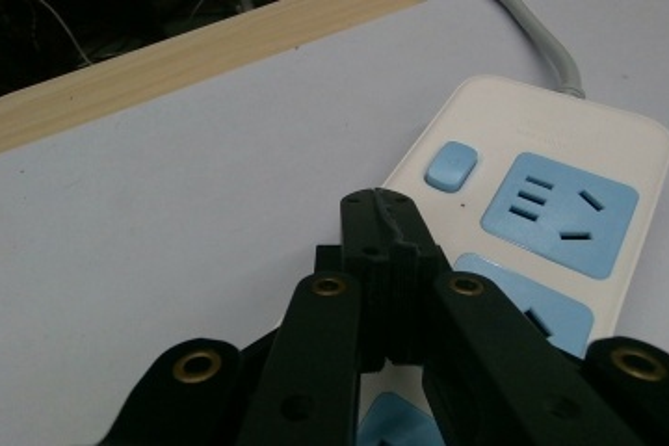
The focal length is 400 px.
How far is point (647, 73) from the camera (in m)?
0.18
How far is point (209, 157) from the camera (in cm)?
18.2
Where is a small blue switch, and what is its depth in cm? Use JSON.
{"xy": [452, 166], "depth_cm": 12.3}
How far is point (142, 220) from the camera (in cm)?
16.6
